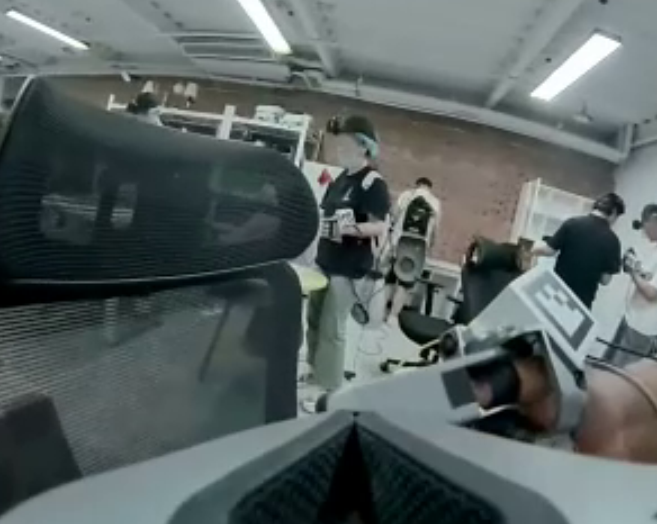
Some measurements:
The z-distance from the camera to pixel column 419, row 55 is 3.24 m.
Of the pair pixel column 185, row 154 and pixel column 230, row 394, the one farther out is pixel column 230, row 394.
Comparing pixel column 190, row 70 with pixel column 496, row 275, the nearer to the camera is pixel column 496, row 275.
Out of pixel column 444, row 88 and pixel column 183, row 12, the one further from the camera is pixel column 444, row 88.
The 3D distance between pixel column 419, row 55 and pixel column 496, row 275 comes to 2.84 m.
